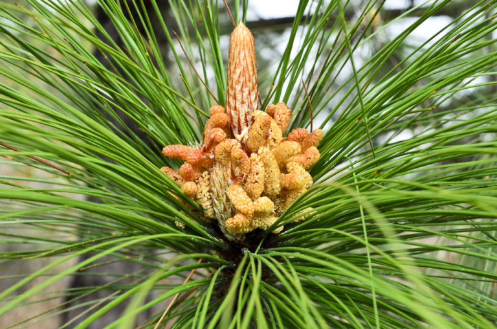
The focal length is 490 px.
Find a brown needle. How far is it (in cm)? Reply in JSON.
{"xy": [193, 68], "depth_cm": 20.8}
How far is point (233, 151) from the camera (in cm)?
17.1
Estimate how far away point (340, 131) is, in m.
0.193
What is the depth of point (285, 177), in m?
0.181
